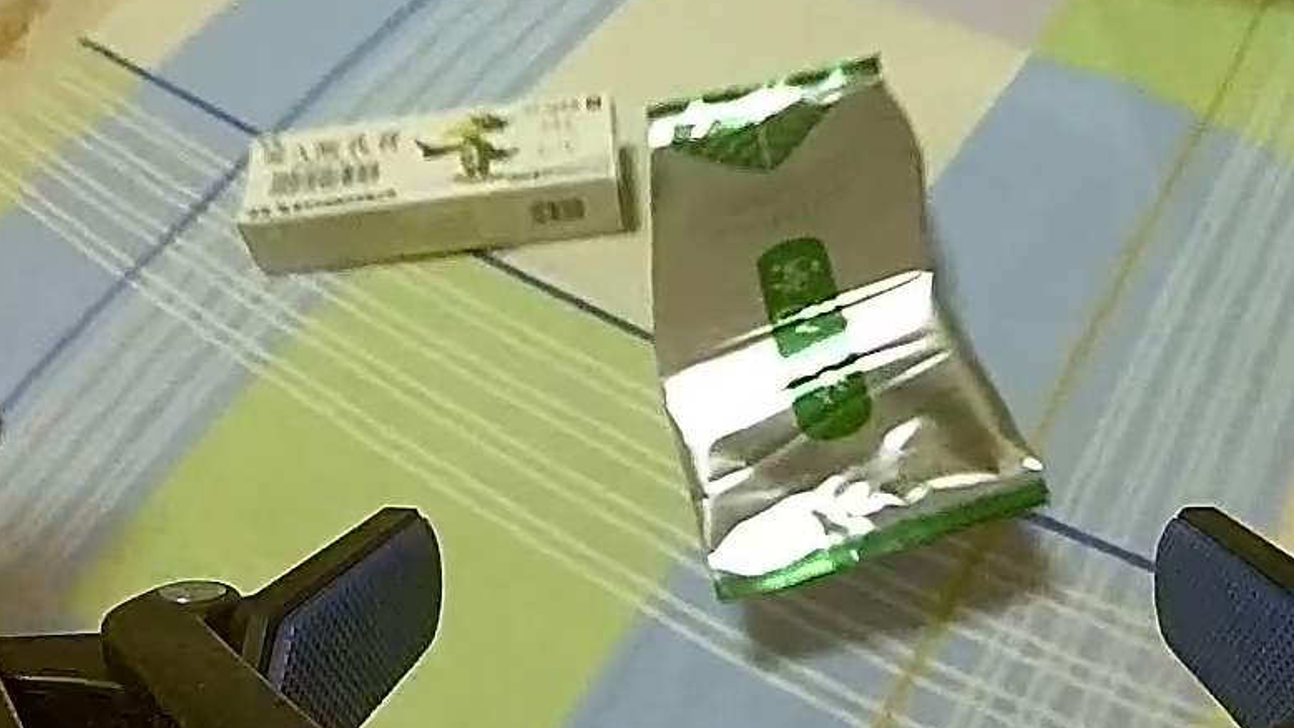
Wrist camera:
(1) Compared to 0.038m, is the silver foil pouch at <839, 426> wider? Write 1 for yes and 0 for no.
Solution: 1
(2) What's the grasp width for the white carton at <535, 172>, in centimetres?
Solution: ~4.5cm
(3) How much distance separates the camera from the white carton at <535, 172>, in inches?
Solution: ~15.1in
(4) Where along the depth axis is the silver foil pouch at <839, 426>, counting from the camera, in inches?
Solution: ~11.5in
